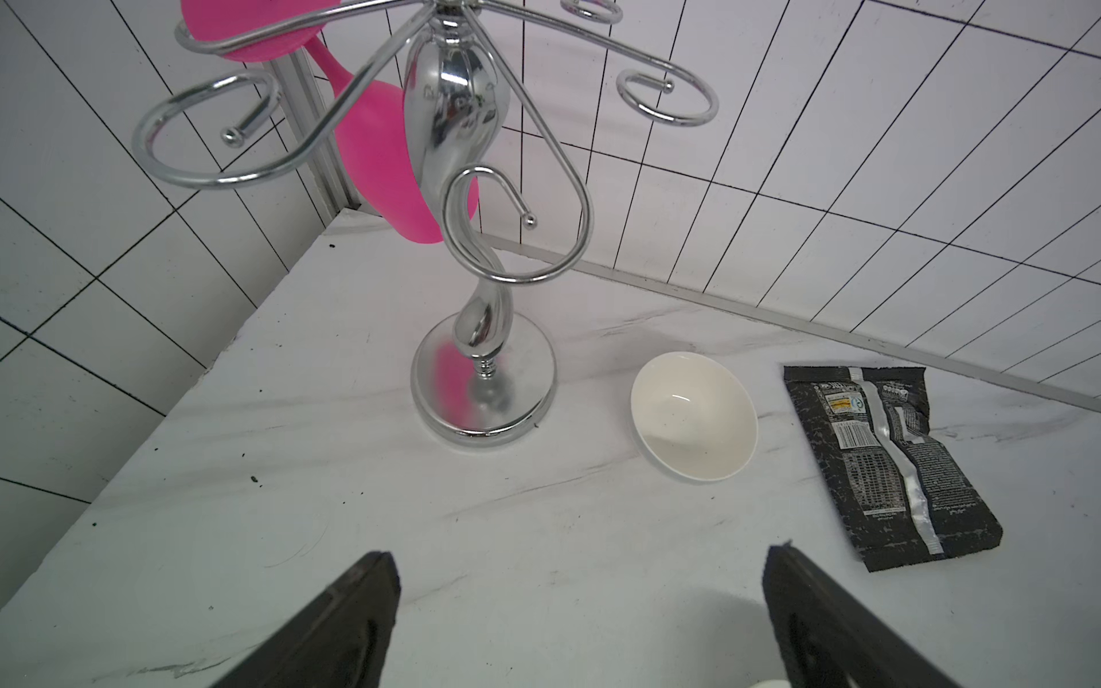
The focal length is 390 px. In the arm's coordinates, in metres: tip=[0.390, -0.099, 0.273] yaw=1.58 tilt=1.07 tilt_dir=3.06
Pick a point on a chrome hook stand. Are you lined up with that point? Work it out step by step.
Chrome hook stand: pixel (483, 380)
Going straight down, the gripper lands at: (520, 607)
Offset right in the picture ≈ -0.049 m
Offset up in the picture ≈ 0.179 m
Picture right, in the arm's axes = (cos(yaw), sin(yaw)) = (cos(1.58), sin(1.58)) = (-0.009, 1.000)
Picture up, in the arm's axes = (-sin(yaw), cos(yaw)) = (-1.000, -0.009)
Move = offset right · picture right + offset up · picture up = -0.049 · (-0.009, 1.000) + 0.179 · (-1.000, -0.009) = (-0.179, -0.051) m
Goal = tip + move = (0.390, -0.099) + (-0.179, -0.051) = (0.211, -0.150) m
Distance to move = √((-0.179)² + (-0.051)²) = 0.186 m
Lined up (within 0.02 m)? 0.186 ≥ 0.02, so no
